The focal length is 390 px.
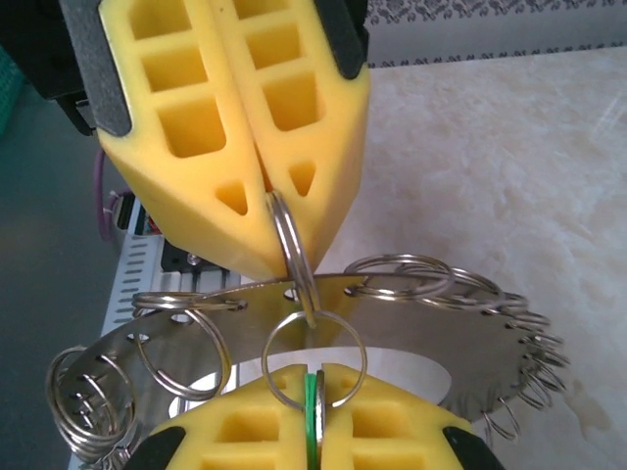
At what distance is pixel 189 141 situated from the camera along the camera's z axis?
7.2 centimetres

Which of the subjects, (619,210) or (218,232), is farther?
(619,210)

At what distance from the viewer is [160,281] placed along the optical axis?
387 millimetres

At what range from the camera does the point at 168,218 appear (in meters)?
0.075

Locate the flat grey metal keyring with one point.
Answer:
(441, 333)

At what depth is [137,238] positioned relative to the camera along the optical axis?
1.382 feet

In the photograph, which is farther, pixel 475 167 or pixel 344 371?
pixel 475 167

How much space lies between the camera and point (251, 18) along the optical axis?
71 millimetres

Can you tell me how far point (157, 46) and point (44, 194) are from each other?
498 millimetres

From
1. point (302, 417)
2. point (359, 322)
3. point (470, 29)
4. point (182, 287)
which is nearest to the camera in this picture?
point (302, 417)

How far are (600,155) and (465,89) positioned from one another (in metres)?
0.198

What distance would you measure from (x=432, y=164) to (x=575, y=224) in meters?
0.167

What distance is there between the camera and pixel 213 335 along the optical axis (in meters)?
0.087

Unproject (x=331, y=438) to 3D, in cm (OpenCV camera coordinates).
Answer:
(0.3, 3.1, 6.0)

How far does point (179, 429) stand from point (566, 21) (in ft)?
2.755

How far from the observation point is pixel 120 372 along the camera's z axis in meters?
0.097

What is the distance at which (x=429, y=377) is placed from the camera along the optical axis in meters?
0.319

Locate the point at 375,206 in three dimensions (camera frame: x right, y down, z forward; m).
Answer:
(0.070, -0.037, 0.436)
